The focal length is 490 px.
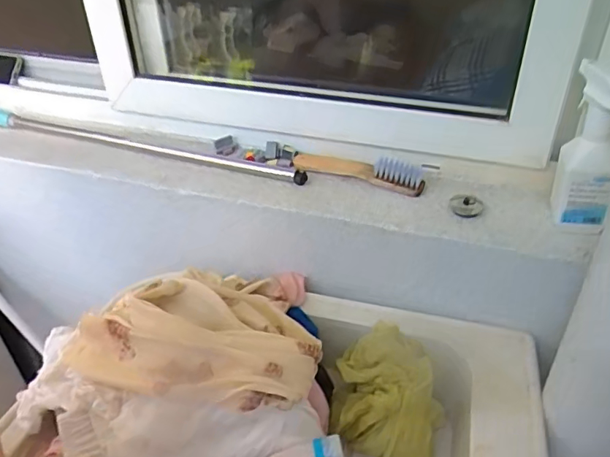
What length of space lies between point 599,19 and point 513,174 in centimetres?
21.7

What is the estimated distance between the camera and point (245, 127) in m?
0.788

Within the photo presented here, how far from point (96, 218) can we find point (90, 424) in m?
0.409

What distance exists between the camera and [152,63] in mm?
816

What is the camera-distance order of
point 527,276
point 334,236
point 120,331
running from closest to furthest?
1. point 120,331
2. point 527,276
3. point 334,236

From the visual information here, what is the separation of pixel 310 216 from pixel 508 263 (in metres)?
0.270

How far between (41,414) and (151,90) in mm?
499

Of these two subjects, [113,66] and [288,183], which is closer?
[288,183]

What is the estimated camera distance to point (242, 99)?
76.4cm

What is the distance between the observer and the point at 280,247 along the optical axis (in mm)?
744

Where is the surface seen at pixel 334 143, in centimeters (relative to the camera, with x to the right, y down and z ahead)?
(4.6, -13.2, 75.7)

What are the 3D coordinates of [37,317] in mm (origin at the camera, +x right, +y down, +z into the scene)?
(-542, 182, 1043)

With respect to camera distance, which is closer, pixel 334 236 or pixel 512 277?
pixel 512 277

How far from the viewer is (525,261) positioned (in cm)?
59.6

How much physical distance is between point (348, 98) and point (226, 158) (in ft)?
0.700

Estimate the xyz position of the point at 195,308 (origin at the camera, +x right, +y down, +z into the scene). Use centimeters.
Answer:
(-12.8, 9.4, 59.0)

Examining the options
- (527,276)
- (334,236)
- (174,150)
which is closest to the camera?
(527,276)

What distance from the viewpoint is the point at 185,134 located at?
0.835 meters

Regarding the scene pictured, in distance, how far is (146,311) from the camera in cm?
53.6

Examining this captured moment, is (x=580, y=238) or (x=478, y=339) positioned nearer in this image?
(x=580, y=238)

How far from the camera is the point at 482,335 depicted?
0.657 metres

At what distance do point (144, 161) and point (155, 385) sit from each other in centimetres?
40.1

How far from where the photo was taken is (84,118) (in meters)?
0.887
